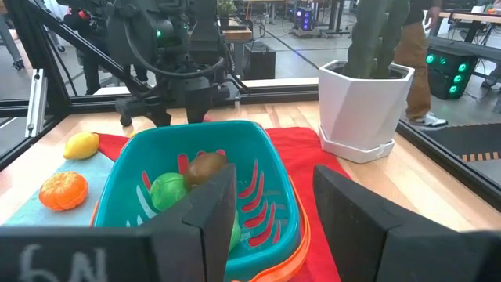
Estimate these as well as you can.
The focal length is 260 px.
Suppose the white hexagonal pot at pixel 362,103 gets flicked horizontally so it crosses the whole picture before leaving. Does it go left or right?
Answer: Left.
Which way, right or left, should a helper shove the green ball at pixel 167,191, as seen by the camera, so the gap between it and the gripper grows?
Answer: Left.
Does dragging the white hexagonal pot at pixel 362,103 leftward take it away from the middle of the image?
Answer: No.
